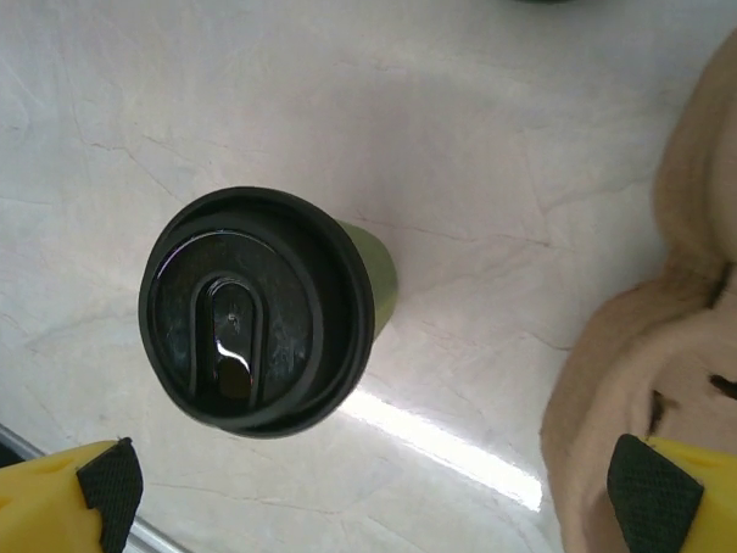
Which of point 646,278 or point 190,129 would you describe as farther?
point 190,129

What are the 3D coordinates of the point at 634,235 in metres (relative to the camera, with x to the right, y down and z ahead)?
(0.126, -0.019, 0.227)

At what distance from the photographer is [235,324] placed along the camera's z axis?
158mm

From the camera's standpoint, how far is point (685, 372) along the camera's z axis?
0.552ft

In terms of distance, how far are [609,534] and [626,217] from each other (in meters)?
0.142

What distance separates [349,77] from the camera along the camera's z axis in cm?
25.9

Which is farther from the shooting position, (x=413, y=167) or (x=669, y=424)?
(x=413, y=167)

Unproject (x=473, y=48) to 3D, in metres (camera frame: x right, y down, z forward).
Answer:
(0.052, -0.114, 0.240)

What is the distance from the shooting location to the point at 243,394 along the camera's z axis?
158 mm

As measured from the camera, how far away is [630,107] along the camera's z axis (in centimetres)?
22.3

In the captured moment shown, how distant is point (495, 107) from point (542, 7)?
0.163 feet

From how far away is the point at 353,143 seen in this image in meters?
0.262

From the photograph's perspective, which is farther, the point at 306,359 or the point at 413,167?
the point at 413,167

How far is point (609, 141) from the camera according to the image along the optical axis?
0.744ft

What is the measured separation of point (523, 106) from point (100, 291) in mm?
287

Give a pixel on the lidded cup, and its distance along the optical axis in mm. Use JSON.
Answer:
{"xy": [255, 313], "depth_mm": 153}

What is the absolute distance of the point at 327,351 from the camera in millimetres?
148

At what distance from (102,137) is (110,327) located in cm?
12.6
